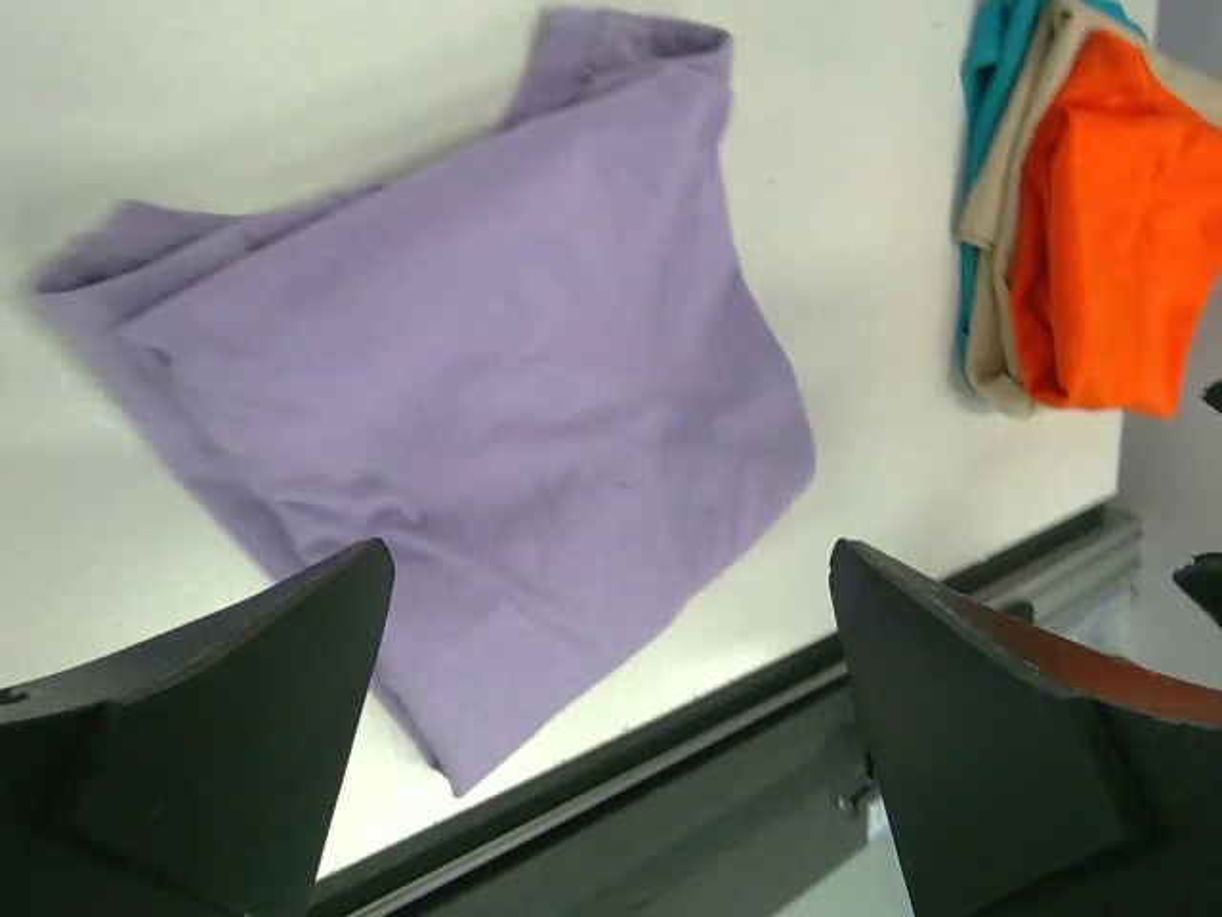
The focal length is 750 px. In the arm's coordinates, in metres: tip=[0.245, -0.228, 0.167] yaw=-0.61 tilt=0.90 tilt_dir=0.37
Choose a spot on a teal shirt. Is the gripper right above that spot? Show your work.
Teal shirt: pixel (986, 115)
Where the gripper would land: (383, 463)
Gap right in the image ≈ 0.367 m
Gap up in the image ≈ 0.173 m
Image right, in the arm's axes = (cos(yaw), sin(yaw)) = (cos(-0.61), sin(-0.61)) = (0.820, -0.573)
Image up, in the arm's axes = (-sin(yaw), cos(yaw)) = (0.573, 0.820)
Move = gap right · image right + gap up · image up = 0.367 · (0.820, -0.573) + 0.173 · (0.573, 0.820) = (0.400, -0.068) m
Goal = tip + move = (0.245, -0.228) + (0.400, -0.068) = (0.645, -0.296) m
Distance to move = √(0.400² + (-0.068)²) = 0.406 m
Lined up (within 0.02 m)? 0.406 ≥ 0.02, so no
